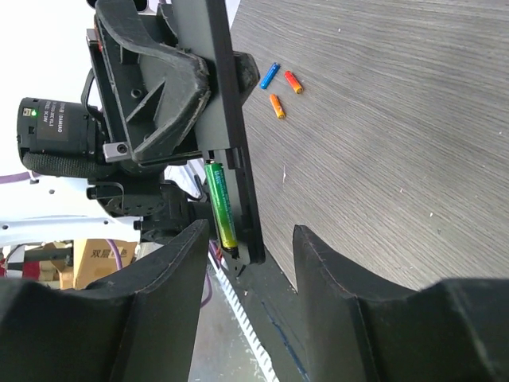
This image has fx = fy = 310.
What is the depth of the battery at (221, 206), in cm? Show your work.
Physical size ≈ 4.5 cm
Edges: (212, 161), (230, 251)
Size in the image = √((230 − 212)² + (251 − 161)²) = 92 px
Distance from the camera = focal length × physical size / size in the image = 310 × 4.5 / 92 = 15.2 cm
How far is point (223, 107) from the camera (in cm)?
12.6
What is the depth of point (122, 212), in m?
0.331
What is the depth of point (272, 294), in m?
0.414
